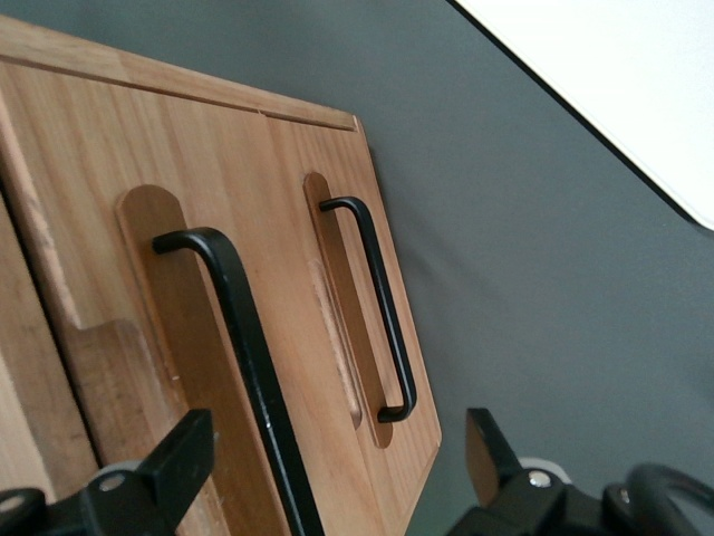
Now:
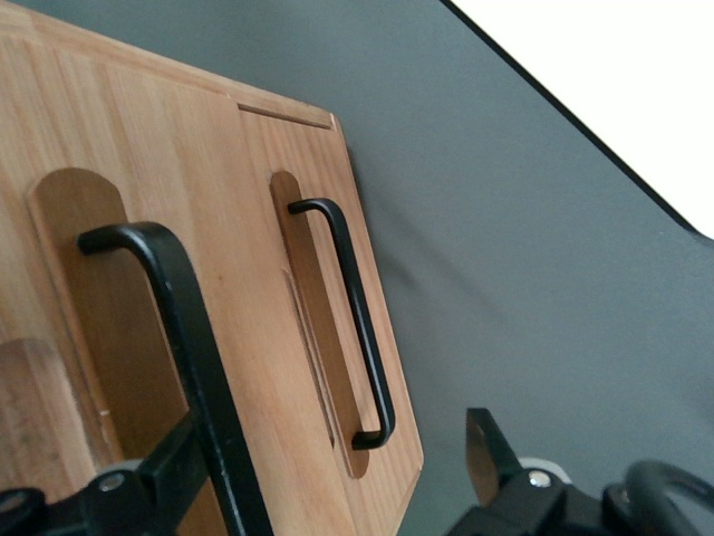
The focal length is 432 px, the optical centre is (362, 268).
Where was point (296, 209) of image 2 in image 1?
[326, 207]
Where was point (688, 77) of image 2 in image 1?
[691, 76]
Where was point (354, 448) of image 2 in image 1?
[379, 421]
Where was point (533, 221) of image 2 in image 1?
[543, 214]
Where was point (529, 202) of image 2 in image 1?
[539, 196]
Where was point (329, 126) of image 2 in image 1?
[353, 128]
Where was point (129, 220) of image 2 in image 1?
[188, 225]
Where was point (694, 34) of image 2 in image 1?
[696, 35]
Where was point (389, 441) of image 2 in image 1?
[411, 416]
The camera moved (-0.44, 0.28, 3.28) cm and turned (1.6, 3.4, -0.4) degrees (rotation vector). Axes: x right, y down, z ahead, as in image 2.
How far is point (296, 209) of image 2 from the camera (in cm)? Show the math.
In image 1: (326, 207)
Lens distortion: small
Without the rotation = (326, 207) rotated by (-1.6, -3.4, 0.4) degrees = (301, 219)
Parallax in y = 219 - 209 = 10 px
Pixels from centre = 219 - 268 = -49 px
Depth = (focal length * move down - pixels from centre * move ahead) / parallax = (432 * 0.28 - (-49) * 3.28) / 10 = (120.96 - (-160.72)) / 10 = 281.68 / 10 = 28.2 cm
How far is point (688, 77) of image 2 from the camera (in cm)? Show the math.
In image 1: (691, 76)
Lens distortion: small
Without the rotation = (691, 76) rotated by (-1.6, -3.4, 0.4) degrees = (650, 100)
Parallax in x = 650 - 688 = -38 px
Pixels from centre = 650 - 362 = 288 px
Depth = (focal length * move right - pixels from centre * move ahead) / parallax = (432 * (-0.44) - 288 * 3.28) / (-38) = (-190.08 - 944.64) / (-38) = -1134.72 / (-38) = 29.9 cm
